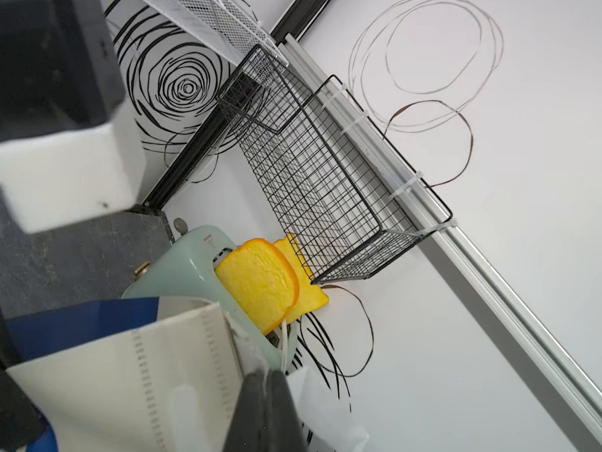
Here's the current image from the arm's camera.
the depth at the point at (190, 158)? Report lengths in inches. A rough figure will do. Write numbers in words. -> Twenty-six inches.
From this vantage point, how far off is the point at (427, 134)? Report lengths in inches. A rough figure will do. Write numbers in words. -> Nineteen inches.
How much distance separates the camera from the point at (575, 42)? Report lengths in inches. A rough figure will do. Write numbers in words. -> Sixteen inches.
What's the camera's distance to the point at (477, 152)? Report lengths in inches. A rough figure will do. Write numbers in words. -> Seventeen inches.
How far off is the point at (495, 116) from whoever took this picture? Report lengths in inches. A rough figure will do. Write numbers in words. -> Seventeen inches.
